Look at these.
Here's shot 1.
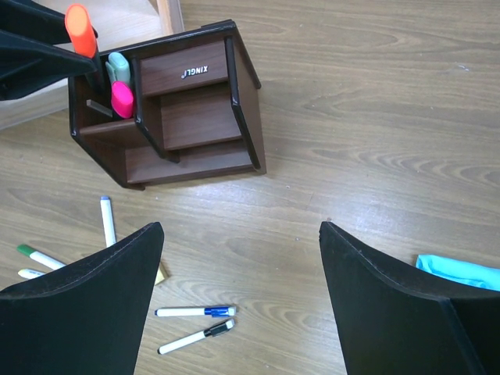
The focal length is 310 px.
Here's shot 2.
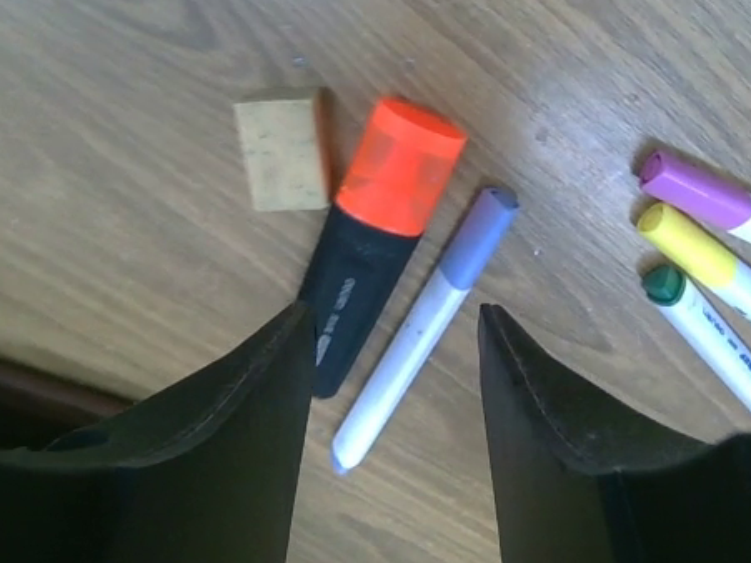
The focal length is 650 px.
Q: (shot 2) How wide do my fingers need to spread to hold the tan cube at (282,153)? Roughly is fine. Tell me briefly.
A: Roughly 2 centimeters.
